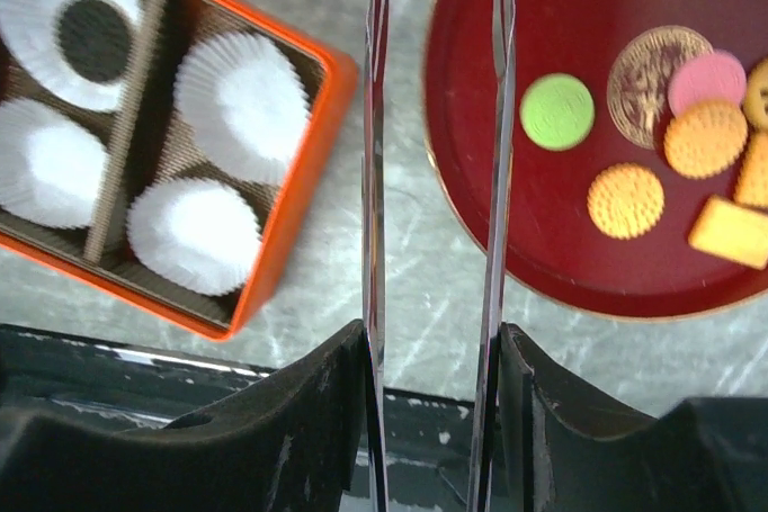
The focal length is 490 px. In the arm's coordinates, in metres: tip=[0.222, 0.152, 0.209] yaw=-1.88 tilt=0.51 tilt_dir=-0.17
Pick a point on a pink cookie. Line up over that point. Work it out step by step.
Pink cookie: at (708, 78)
Where the gripper would land: (470, 192)
Gap right in the picture ≈ 0.145 m
Gap up in the picture ≈ 0.072 m
Picture right, in the arm's axes = (cos(yaw), sin(yaw)) = (cos(-1.88), sin(-1.88)) = (-0.304, -0.953)
Picture up, in the arm's axes = (-sin(yaw), cos(yaw)) = (0.953, -0.304)
Move = gap right × picture right + gap up × picture up = 0.145 × (-0.304, -0.953) + 0.072 × (0.953, -0.304) = (0.025, -0.160) m
Goal = tip + move = (0.222, 0.152) + (0.025, -0.160) = (0.247, -0.008) m
Length of the move = √(0.025² + (-0.160)²) = 0.162 m
Already lined up (within 0.02 m)? 0.162 ≥ 0.02, so no
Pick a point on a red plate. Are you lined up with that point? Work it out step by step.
Red plate: at (642, 278)
Where the gripper would land: (470, 192)
Gap right in the picture ≈ 0.125 m
Gap up in the picture ≈ -0.064 m
Picture right, in the arm's axes = (cos(yaw), sin(yaw)) = (cos(-1.88), sin(-1.88)) = (-0.304, -0.953)
Picture up, in the arm's axes = (-sin(yaw), cos(yaw)) = (0.953, -0.304)
Move = gap right × picture right + gap up × picture up = 0.125 × (-0.304, -0.953) + (-0.064) × (0.953, -0.304) = (-0.099, -0.100) m
Goal = tip + move = (0.222, 0.152) + (-0.099, -0.100) = (0.123, 0.052) m
Length of the move = √((-0.099)² + (-0.100)²) = 0.141 m
Lined up (within 0.02 m)? 0.141 ≥ 0.02, so no
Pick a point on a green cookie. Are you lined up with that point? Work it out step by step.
Green cookie: at (555, 101)
Where the gripper would land: (470, 192)
Gap right in the picture ≈ 0.054 m
Gap up in the picture ≈ 0.058 m
Picture right, in the arm's axes = (cos(yaw), sin(yaw)) = (cos(-1.88), sin(-1.88)) = (-0.304, -0.953)
Picture up, in the arm's axes = (-sin(yaw), cos(yaw)) = (0.953, -0.304)
Move = gap right × picture right + gap up × picture up = 0.054 × (-0.304, -0.953) + 0.058 × (0.953, -0.304) = (0.039, -0.069) m
Goal = tip + move = (0.222, 0.152) + (0.039, -0.069) = (0.261, 0.083) m
Length of the move = √(0.039² + (-0.069)²) = 0.079 m
Lined up (within 0.02 m)? 0.079 ≥ 0.02, so no
